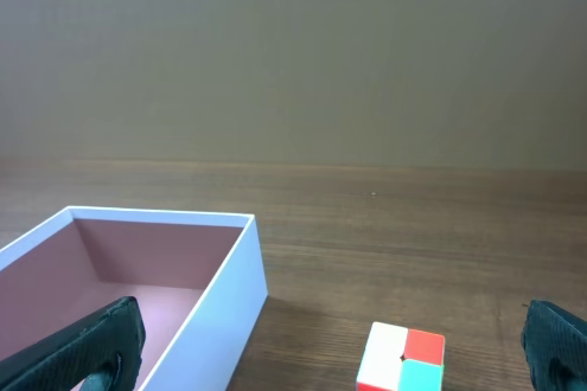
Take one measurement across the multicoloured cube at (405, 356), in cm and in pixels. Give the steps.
Real size ≈ 5.1 cm
Edge pixels: (363, 356), (442, 356)
Size in the image = 442 - 363 = 79 px
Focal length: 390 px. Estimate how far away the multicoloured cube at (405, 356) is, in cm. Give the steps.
Distance = focal length × real size / size in the image = 390 × 5.1 / 79 = 25.2 cm
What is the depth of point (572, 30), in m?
0.499
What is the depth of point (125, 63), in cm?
62.8
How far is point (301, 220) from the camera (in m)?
0.494
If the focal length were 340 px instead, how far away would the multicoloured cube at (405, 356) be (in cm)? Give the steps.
Distance = focal length × real size / size in the image = 340 × 5.1 / 79 = 21.9 cm
